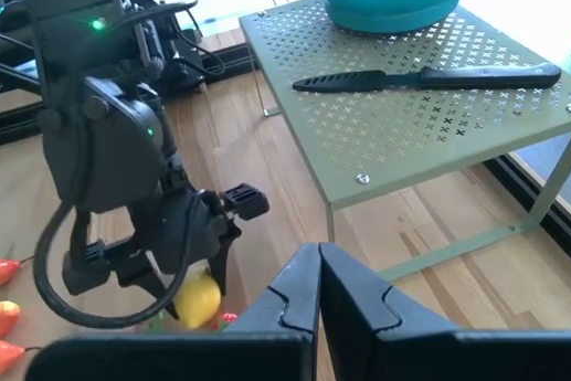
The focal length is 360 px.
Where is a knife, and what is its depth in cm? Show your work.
Location: (492, 77)
Opposite edges: (296, 82), (560, 75)
Apparent span = sqrt((560 - 296)^2 + (82 - 75)^2) = 264 px
Real span: about 21.4 cm
Depth = focal length * real span / apparent span = 360 * 21.4 / 264 = 29.2 cm
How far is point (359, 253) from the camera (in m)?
0.384
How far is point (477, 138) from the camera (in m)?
0.263
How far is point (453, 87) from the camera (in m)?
0.301
